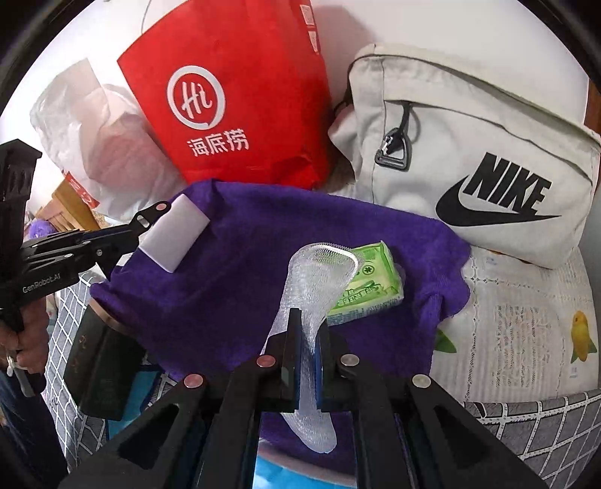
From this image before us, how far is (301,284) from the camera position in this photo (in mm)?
134

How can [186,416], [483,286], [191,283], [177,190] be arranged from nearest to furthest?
[186,416] → [483,286] → [191,283] → [177,190]

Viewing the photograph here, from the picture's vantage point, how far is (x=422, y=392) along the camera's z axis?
58 mm

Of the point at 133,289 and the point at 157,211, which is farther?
the point at 133,289

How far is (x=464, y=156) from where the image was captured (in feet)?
0.47

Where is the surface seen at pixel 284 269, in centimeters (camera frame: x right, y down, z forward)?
(-2.0, 1.3, 22.1)

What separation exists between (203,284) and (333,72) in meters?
0.30

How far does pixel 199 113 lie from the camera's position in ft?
0.67

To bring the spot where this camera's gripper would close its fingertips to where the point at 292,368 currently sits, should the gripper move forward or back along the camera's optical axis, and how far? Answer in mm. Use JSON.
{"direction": "back", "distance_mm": 50}

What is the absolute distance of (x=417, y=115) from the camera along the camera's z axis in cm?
15.4

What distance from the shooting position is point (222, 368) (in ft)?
0.57

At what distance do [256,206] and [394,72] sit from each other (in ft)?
0.69

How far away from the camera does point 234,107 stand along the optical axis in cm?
19.3

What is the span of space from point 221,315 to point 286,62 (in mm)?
240

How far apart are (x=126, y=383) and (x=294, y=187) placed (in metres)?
0.29

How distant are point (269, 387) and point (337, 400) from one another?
24 millimetres

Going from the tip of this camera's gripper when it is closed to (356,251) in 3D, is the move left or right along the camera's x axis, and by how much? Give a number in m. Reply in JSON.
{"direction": "right", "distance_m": 0.042}

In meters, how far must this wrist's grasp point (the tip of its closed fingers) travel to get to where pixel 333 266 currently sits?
0.04

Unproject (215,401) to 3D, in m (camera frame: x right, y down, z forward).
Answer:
(-0.030, 0.049, 0.062)

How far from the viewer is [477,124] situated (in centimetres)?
12.7

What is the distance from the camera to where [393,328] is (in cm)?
16.7

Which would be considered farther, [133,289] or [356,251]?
[133,289]

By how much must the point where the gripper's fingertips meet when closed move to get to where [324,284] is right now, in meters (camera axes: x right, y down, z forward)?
(0.010, -0.020, 0.002)

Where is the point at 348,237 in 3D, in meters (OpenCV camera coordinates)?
(0.042, -0.018, 0.221)

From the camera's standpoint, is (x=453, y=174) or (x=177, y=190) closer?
(x=453, y=174)

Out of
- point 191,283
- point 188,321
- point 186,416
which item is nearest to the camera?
point 186,416

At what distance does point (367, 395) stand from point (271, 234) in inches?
8.24
